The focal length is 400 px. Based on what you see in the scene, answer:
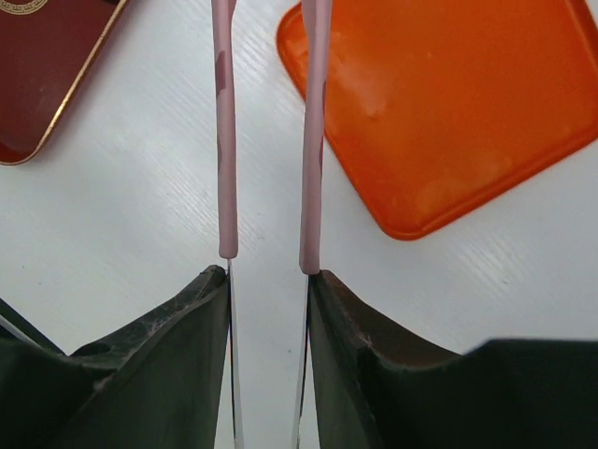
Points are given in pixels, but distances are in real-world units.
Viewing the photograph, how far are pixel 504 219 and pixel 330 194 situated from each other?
132mm

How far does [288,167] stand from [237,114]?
0.175 ft

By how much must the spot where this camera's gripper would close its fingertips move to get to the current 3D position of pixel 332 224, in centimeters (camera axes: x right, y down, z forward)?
(3.6, -1.8, 16.0)

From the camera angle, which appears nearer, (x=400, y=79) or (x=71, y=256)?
(x=400, y=79)

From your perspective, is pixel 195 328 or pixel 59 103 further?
pixel 59 103

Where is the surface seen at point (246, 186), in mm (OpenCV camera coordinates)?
(-40, -29, 302)

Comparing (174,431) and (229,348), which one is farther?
(229,348)

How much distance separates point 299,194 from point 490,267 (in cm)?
15.8

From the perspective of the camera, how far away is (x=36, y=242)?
0.311 metres

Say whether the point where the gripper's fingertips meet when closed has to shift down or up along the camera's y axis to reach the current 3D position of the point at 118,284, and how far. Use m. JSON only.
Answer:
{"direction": "down", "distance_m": 0.031}

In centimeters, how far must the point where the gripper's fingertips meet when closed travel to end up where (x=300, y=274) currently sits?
17.1

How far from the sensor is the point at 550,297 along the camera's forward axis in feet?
1.061

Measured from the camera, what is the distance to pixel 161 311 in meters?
0.094

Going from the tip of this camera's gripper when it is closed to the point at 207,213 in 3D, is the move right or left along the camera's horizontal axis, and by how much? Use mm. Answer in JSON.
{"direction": "left", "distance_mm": 59}

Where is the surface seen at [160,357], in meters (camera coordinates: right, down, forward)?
(-0.023, 0.022, 0.065)

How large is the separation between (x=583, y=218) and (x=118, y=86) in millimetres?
358

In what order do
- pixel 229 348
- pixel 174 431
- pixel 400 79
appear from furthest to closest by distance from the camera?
pixel 229 348 > pixel 400 79 > pixel 174 431

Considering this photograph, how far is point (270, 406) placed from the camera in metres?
0.344

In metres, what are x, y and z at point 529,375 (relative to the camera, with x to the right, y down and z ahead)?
(0.018, 0.012, 0.033)

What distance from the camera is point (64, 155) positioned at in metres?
0.296

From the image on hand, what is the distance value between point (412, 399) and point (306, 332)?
288mm

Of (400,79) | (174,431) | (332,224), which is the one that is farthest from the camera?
(332,224)

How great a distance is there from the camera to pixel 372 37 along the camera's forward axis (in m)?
0.278

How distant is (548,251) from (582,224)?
3.0 centimetres

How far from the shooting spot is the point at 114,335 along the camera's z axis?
8.0 centimetres

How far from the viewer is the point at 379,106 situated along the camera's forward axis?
288 millimetres

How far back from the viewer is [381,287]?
1.052 ft
